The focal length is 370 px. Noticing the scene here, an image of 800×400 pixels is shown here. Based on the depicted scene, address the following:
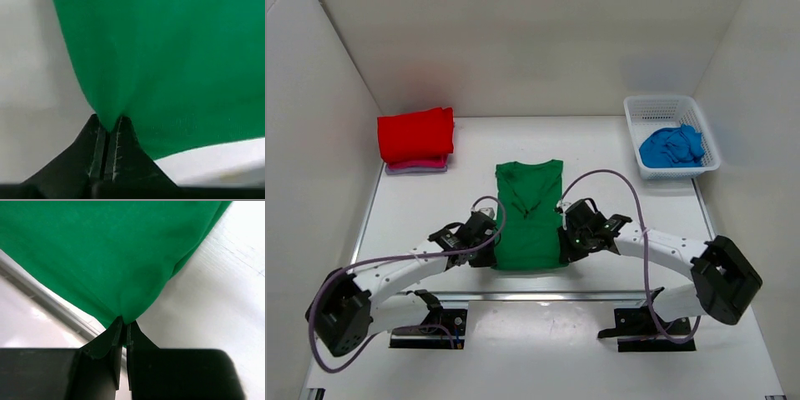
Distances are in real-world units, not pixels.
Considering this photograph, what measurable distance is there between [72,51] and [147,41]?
3.4cm

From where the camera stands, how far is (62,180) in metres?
0.082

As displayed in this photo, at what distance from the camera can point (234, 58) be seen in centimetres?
18.3

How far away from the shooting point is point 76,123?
18.4 cm

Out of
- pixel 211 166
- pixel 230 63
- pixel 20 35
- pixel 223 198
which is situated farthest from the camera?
pixel 211 166

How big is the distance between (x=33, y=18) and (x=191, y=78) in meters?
0.080

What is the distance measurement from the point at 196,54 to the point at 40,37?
2.90 inches

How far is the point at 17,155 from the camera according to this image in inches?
7.23

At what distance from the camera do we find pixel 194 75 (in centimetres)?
18.0

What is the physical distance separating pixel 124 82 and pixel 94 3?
39mm

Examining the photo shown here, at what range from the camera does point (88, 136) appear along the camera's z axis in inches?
4.59

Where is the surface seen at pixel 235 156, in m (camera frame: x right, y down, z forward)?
(0.065, 0.036, 0.231)

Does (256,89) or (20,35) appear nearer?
(20,35)

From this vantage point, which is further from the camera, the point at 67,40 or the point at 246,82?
the point at 246,82

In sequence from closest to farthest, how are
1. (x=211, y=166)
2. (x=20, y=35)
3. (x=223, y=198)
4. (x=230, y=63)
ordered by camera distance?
(x=223, y=198), (x=20, y=35), (x=230, y=63), (x=211, y=166)

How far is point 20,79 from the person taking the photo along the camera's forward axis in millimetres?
164

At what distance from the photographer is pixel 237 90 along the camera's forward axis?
0.633ft

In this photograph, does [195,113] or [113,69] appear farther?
[195,113]

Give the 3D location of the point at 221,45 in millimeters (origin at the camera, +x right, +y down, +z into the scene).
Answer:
(43, -26, 177)

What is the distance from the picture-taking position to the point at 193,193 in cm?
3.4

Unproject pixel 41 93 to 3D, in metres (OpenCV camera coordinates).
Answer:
(-0.043, -0.003, 0.170)

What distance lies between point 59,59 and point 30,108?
0.029m
